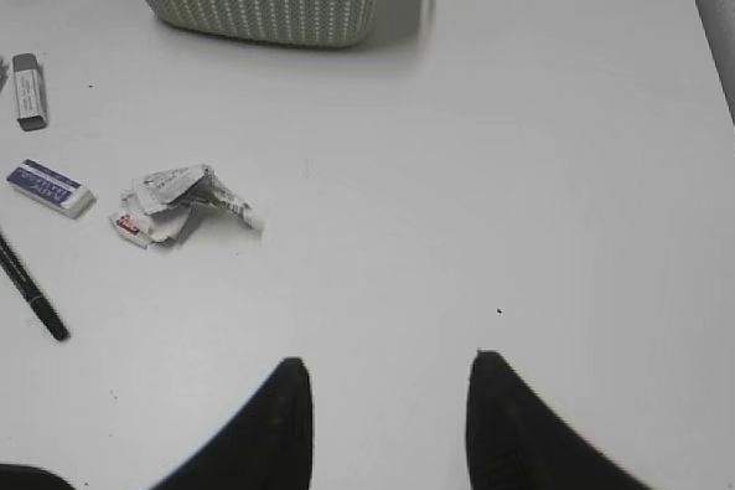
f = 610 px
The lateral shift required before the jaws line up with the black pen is 19.7 centimeters to the left.
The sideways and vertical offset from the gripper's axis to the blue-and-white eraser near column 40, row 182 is 21.0 centimeters to the left and 3.1 centimeters down.
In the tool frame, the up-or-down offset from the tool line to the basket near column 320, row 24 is 5.5 centimeters up.
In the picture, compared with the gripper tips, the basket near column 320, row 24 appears higher.
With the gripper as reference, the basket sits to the left.
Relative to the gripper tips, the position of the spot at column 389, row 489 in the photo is lower.
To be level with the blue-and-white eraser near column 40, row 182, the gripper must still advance 27.0 centimeters.
